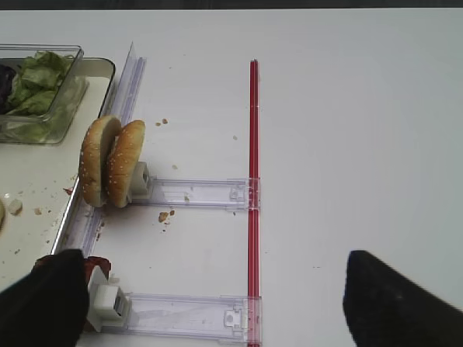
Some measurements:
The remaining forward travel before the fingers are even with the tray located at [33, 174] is 30.5 cm.
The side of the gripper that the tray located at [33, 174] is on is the left.
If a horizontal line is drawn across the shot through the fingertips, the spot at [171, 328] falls below it.
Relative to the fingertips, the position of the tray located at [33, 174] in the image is higher.
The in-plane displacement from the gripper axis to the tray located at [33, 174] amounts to 20.5 cm to the left and 8.5 cm down.
